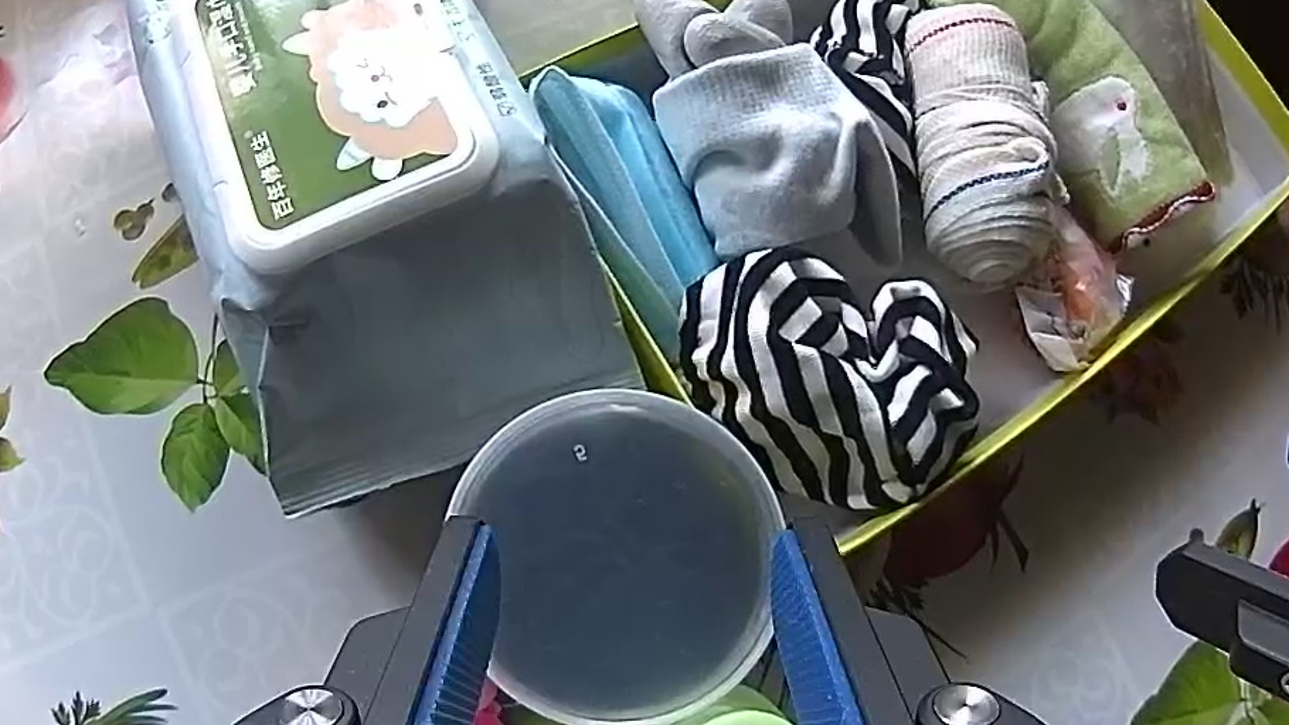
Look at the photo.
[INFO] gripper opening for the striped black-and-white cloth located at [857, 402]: 54 millimeters
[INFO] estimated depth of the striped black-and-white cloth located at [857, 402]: 195 millimeters
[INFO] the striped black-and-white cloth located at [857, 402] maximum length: 77 millimeters
